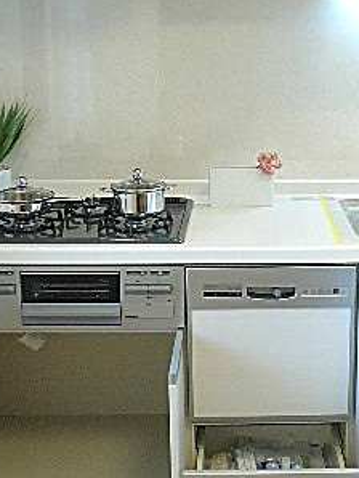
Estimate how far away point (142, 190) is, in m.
2.306
